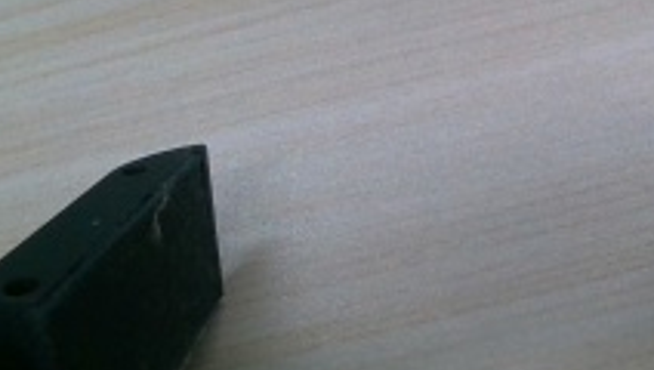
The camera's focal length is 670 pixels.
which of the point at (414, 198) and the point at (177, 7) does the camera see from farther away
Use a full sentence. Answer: Of the point at (414, 198) and the point at (177, 7), the one with the larger depth is the point at (177, 7).
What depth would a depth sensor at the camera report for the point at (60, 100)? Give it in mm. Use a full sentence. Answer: In this image, the depth of the point at (60, 100) is roughly 123 millimetres.
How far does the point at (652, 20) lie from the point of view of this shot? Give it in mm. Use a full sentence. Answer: Seen from the camera, the point at (652, 20) lies at a depth of 110 millimetres.
